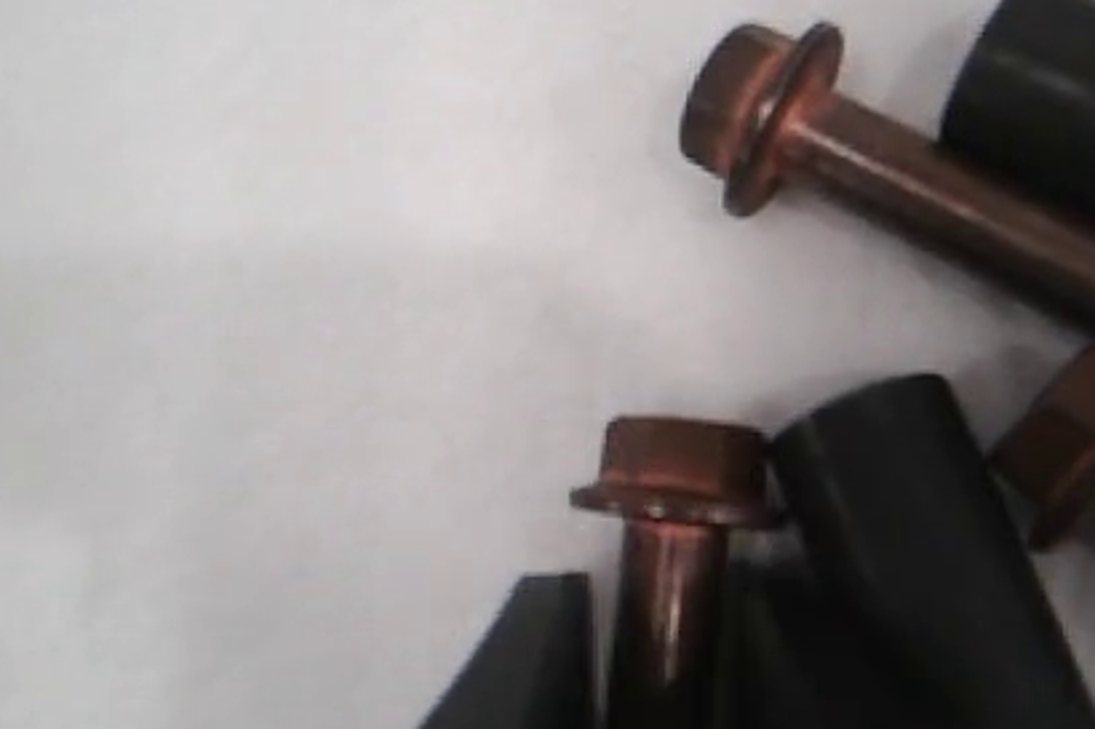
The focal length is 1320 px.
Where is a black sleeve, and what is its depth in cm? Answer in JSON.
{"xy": [938, 578], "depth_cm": 10.1}
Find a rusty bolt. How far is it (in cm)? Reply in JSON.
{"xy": [663, 676], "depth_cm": 10.8}
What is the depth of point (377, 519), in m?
0.129
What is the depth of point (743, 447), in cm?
11.0
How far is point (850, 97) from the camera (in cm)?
12.8
